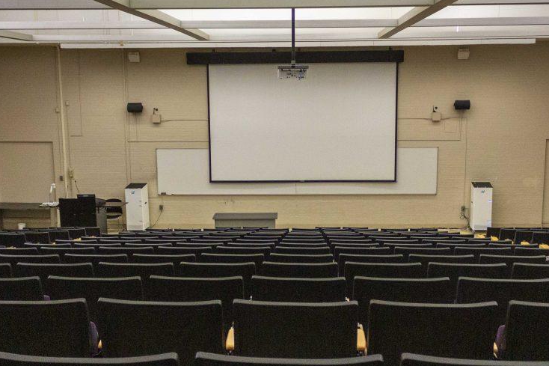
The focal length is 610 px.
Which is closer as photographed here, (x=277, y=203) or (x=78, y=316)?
(x=78, y=316)

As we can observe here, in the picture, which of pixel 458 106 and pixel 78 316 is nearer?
pixel 78 316

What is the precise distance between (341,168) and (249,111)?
268 centimetres

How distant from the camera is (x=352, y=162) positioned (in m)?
15.1

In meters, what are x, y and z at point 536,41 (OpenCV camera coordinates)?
(6.17, -3.32, 14.37)

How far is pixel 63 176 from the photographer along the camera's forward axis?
1552 centimetres

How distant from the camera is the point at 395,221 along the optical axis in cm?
1534

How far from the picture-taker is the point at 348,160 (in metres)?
15.1

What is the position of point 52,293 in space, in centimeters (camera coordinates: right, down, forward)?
(-148, 74, 409)

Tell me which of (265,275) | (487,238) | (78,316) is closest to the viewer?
(78,316)

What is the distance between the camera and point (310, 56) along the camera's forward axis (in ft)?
48.4

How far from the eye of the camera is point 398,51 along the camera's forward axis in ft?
47.9

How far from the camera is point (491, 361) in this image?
6.10 ft

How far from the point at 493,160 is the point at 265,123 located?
571cm

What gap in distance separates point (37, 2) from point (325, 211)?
9074mm

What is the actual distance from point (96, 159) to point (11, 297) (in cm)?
1207

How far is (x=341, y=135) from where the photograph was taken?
1506 centimetres

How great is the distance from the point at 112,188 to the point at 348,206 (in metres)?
5.97

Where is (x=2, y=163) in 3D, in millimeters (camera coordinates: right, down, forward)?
(-6880, -487, 15597)

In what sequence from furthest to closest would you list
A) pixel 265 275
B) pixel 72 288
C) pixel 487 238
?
pixel 487 238, pixel 265 275, pixel 72 288

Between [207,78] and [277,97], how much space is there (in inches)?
70.1

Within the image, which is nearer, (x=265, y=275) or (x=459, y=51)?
(x=265, y=275)

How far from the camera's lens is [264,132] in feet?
49.9
